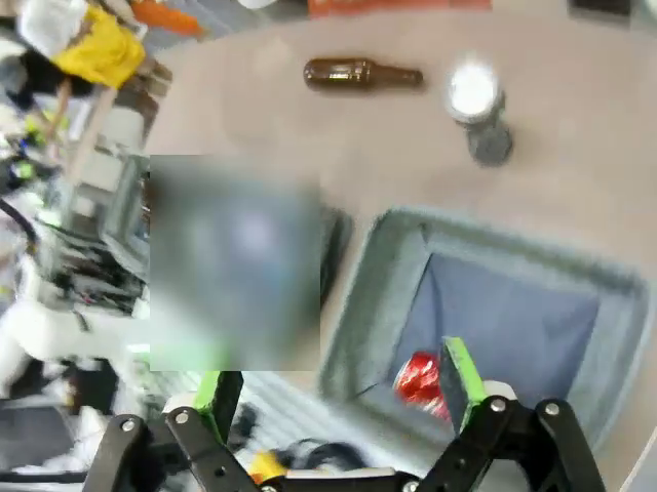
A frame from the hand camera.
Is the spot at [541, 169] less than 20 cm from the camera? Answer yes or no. no
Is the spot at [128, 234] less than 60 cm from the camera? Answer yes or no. no
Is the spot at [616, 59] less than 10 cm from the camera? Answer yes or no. no
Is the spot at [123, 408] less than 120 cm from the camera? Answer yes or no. yes
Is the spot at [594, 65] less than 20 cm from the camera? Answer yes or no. no
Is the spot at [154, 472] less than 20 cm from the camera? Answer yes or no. yes
